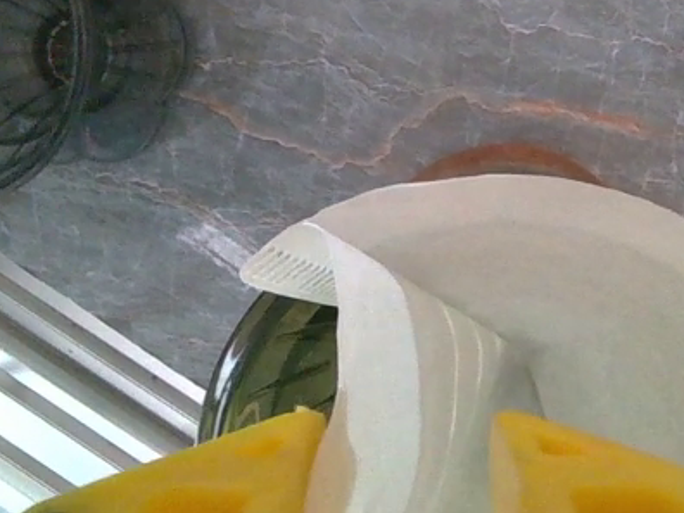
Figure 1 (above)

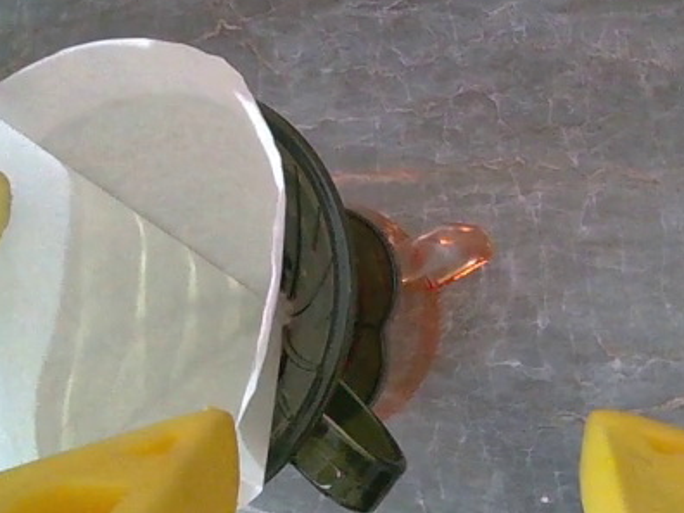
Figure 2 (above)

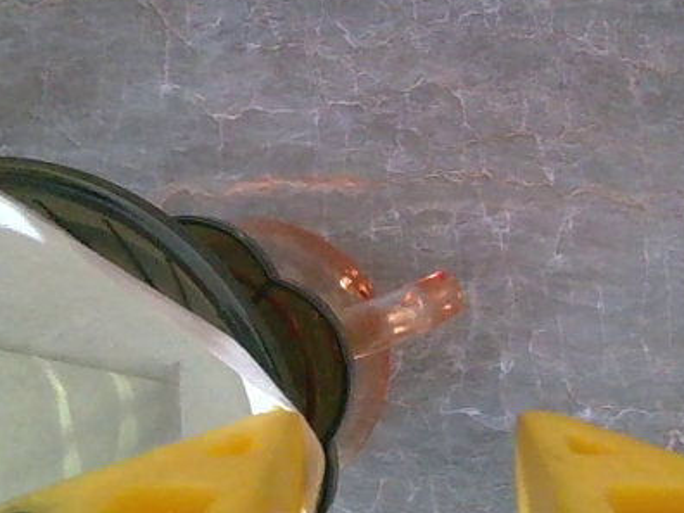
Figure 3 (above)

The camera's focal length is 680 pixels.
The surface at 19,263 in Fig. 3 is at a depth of 0.12 m.
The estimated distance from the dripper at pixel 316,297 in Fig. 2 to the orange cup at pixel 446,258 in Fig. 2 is 0.16 m.
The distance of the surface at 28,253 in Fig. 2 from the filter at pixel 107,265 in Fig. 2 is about 0.02 m.
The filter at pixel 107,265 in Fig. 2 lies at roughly 0.18 m from the camera.
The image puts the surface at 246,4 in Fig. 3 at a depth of 0.27 m.
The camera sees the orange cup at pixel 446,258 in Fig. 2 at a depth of 0.31 m.
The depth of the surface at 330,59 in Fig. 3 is 0.27 m.
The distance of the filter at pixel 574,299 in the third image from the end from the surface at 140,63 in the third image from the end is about 0.22 m.
